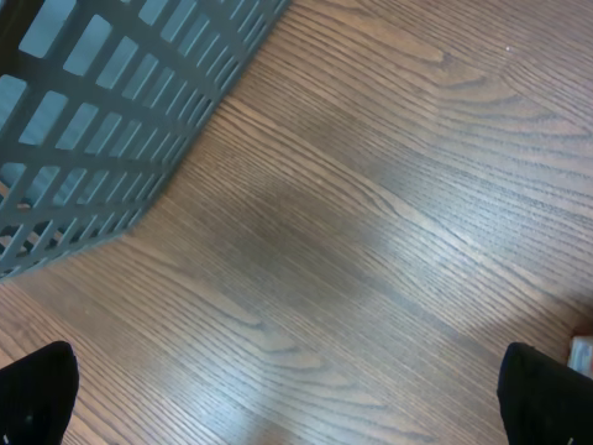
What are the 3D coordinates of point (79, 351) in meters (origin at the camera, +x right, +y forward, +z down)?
(-0.221, 0.397, 0.131)

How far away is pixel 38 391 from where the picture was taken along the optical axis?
81mm

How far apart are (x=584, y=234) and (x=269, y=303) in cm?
27.0

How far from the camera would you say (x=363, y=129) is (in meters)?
0.353

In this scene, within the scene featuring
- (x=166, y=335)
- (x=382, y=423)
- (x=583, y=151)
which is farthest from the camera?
(x=166, y=335)

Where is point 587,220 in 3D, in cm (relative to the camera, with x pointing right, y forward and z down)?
(23.6, 33.2, -0.2)

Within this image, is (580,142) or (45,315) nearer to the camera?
(580,142)

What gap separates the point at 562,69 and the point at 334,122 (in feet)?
0.617

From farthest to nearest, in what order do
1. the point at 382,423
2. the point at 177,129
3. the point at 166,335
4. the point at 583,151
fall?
the point at 166,335 → the point at 382,423 → the point at 583,151 → the point at 177,129

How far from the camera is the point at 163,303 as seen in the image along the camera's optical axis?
1.256ft

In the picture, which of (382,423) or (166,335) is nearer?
(382,423)

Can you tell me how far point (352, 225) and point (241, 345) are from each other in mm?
152

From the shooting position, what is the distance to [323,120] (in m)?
0.358

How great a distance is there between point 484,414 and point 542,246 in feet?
0.497

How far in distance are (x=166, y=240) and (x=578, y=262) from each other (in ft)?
1.179

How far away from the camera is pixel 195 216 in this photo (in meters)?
0.376

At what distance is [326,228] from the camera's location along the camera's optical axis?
1.181 ft

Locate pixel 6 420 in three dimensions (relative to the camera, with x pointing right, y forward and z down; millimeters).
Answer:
(-54, 72, 37)

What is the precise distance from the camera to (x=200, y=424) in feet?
1.255

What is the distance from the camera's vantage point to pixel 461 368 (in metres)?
0.349

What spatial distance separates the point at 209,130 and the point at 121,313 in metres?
0.199

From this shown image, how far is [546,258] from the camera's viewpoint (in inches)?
13.27

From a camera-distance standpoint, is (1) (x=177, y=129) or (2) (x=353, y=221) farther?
(2) (x=353, y=221)
